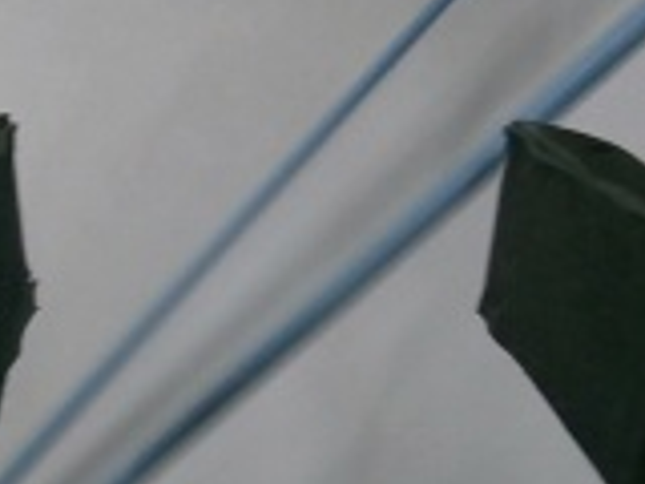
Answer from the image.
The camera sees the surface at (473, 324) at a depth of 7.4 inches.
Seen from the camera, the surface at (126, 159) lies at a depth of 9.5 inches.
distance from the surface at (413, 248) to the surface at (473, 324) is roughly 1.0 inches
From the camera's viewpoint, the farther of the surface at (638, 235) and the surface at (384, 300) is the surface at (384, 300).
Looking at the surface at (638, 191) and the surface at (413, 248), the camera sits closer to the surface at (638, 191).
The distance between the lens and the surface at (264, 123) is 9.5 inches.
